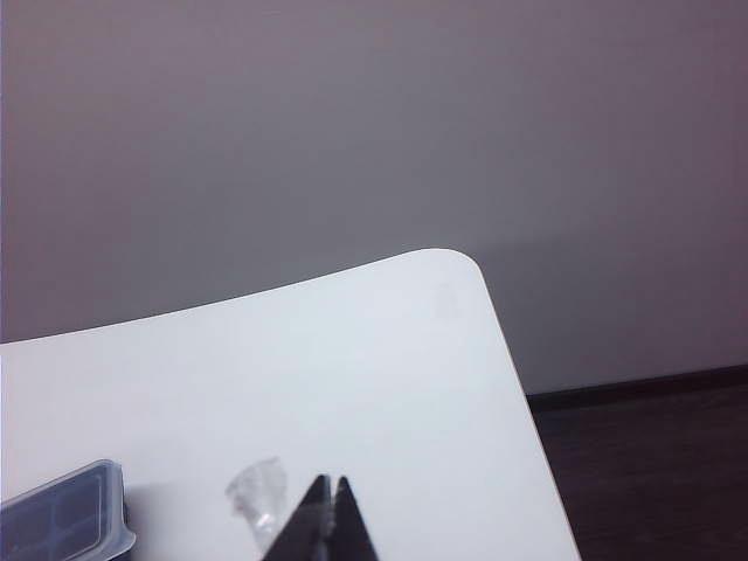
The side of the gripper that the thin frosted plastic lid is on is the left.
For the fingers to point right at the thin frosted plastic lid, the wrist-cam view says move down.
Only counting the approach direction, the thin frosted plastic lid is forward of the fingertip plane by 0.12 meters.
